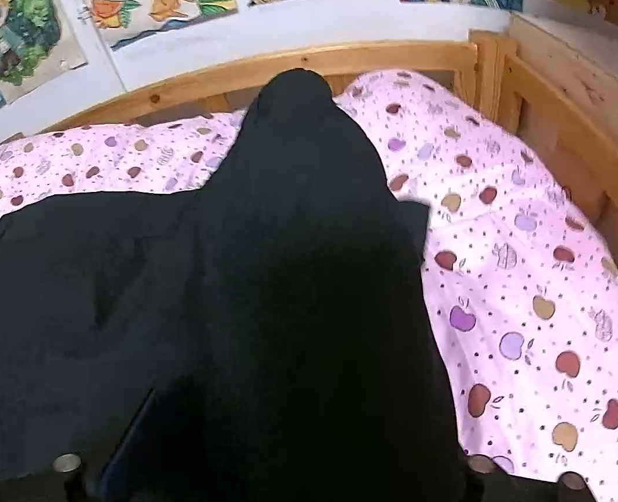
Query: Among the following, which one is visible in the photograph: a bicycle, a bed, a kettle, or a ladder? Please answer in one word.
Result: Bed
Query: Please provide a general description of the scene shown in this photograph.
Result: A large piece of black fabric, resembling a garment, is spread over bedding on a bed with a wooden frame. The bedding is pink and decorated with fruit shapes and small dots. Colorful pictures are visible on the pale wall behind the bed.
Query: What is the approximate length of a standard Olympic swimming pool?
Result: Fifty metres
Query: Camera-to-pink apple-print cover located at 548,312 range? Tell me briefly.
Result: Maybe 0.202 m.
